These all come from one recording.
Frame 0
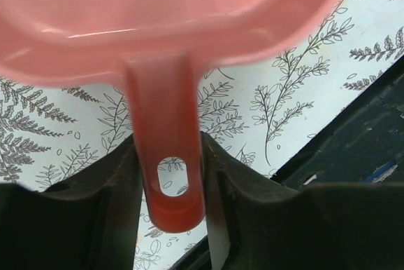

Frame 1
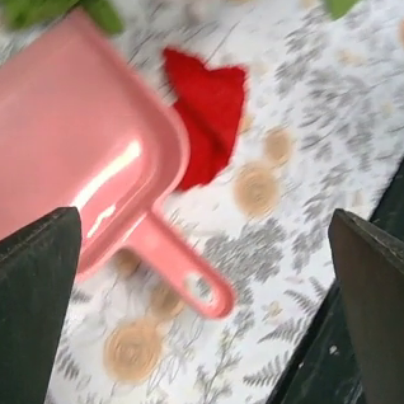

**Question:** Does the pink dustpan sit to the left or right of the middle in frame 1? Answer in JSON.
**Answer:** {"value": "left"}

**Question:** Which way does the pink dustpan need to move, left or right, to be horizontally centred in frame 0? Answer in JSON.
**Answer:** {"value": "right"}

